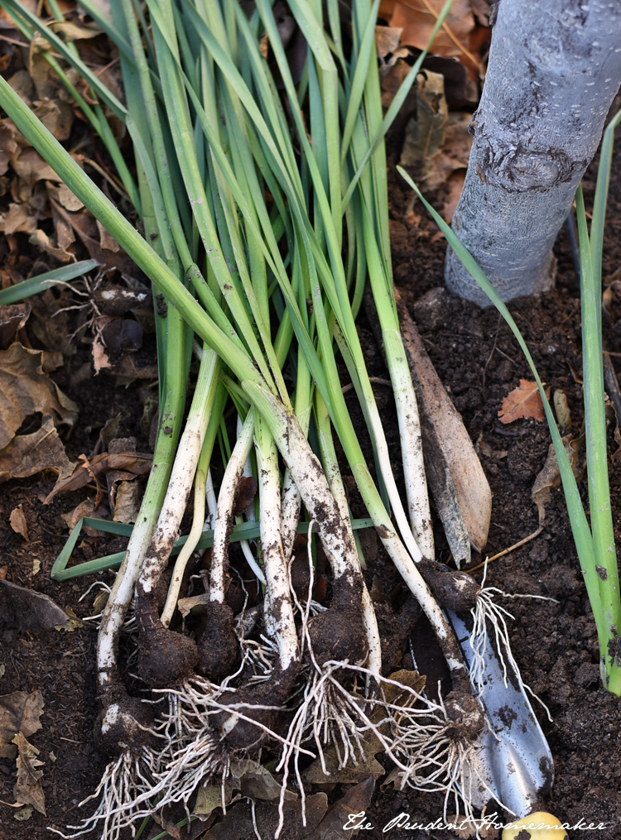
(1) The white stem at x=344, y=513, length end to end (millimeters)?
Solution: About 173 millimeters
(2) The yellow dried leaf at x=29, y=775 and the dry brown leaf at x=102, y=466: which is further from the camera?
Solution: The dry brown leaf
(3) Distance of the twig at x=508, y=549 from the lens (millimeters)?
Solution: About 492 millimeters
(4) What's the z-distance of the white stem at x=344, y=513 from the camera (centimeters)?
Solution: About 47 centimeters
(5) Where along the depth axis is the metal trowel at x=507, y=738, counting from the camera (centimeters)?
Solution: About 45 centimeters
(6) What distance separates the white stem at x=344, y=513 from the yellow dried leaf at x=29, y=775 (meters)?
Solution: About 0.23 meters
